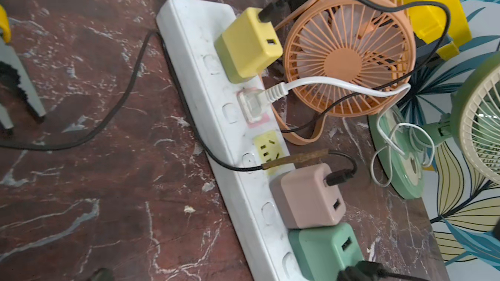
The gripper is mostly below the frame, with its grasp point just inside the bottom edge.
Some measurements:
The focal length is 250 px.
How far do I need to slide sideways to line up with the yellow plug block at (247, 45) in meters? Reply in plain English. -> About 0.018 m right, I think.
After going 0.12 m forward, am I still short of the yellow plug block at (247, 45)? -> yes
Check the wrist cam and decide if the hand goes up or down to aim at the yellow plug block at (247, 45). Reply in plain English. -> Camera frame says up.
